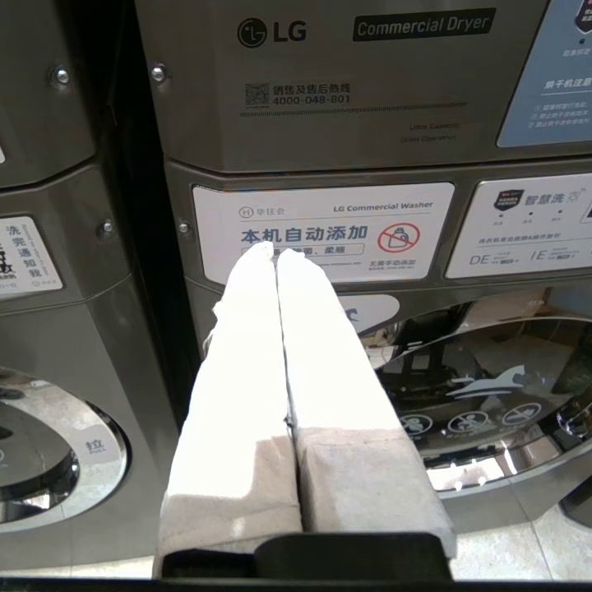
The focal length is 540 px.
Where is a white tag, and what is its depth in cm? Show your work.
Pixel: (366, 228)
Edges: (200, 236), (440, 232)
Apparent span = sqrt((440 - 200)**2 + (236 - 232)**2) = 240 px
Physical span ~ 18.8 cm
Distance from the camera = focal length * physical span / apparent span = 540 * 18.8 / 240 = 42.3 cm
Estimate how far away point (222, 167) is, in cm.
36.8
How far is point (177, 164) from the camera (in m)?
0.39
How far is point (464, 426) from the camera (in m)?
0.72
